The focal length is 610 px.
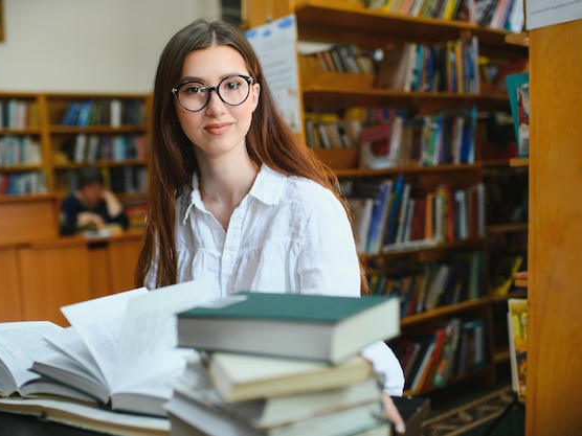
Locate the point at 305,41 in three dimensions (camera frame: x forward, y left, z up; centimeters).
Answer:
(299, -7, 87)

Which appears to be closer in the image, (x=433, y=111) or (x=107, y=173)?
(x=433, y=111)

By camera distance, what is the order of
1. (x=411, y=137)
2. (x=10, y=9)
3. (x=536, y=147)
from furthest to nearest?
(x=10, y=9) → (x=411, y=137) → (x=536, y=147)

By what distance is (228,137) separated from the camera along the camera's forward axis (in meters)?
1.21

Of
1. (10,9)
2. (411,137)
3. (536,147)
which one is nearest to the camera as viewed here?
(536,147)

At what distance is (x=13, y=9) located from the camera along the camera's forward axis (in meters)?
5.62

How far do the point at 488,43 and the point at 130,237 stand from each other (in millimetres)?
2529

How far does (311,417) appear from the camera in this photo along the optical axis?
0.58 metres

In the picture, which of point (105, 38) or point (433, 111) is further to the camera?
point (105, 38)

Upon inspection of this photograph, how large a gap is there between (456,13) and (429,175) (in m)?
0.89

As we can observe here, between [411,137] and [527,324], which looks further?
[411,137]

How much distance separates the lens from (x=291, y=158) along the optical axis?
1346mm

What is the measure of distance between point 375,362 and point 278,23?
1.95m

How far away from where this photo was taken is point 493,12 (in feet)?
11.5

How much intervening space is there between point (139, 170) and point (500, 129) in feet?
12.5

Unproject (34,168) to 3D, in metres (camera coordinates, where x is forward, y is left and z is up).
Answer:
(5.74, 2.40, 0.46)

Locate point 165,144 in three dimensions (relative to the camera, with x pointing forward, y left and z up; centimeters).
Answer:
(140, 28, 17)

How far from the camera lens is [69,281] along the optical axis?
3.67 m

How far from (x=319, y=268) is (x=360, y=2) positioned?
2.17 meters

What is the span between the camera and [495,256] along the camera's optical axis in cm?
353

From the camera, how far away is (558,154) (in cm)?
148

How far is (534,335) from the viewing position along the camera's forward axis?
154 centimetres

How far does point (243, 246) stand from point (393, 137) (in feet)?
6.26
